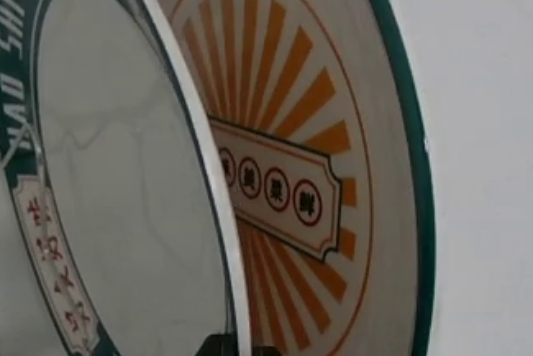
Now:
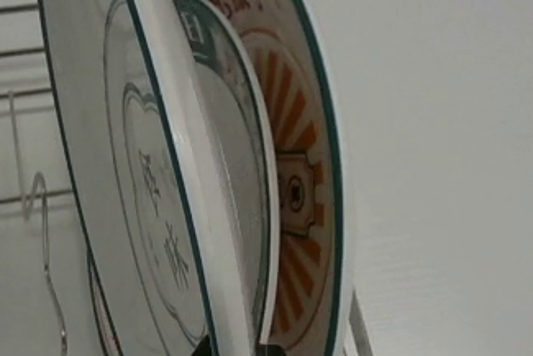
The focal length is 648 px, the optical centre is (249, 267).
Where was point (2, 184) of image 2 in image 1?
out of view
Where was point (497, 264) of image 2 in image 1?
[470, 212]
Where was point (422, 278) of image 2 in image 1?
hidden
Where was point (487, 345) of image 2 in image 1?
[457, 302]
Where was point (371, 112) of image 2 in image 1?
hidden
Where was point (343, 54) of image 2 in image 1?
out of view
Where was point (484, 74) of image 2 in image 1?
out of view
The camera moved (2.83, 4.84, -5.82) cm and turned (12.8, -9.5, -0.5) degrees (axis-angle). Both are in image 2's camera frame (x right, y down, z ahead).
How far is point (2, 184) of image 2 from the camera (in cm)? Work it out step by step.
Same point in image 1: out of view, so can't triangulate
Depth by eye ~ 36.0 cm
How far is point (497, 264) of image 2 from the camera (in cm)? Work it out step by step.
Same point in image 1: (470, 212)
Lens distortion: small
Corrected for the turn = (470, 212) rotated by (-12.8, 9.5, 0.5) degrees = (601, 362)
Shift in x = 601 - 497 = 104 px
Pixels from centre = 601 - 249 = 352 px
Depth = (focal length * move right - pixels from centre * move ahead) / shift = (648 * 2.83 - 352 * (-5.82)) / 104 = (1833.84 - (-2048.64)) / 104 = 3882.48 / 104 = 37.3 cm
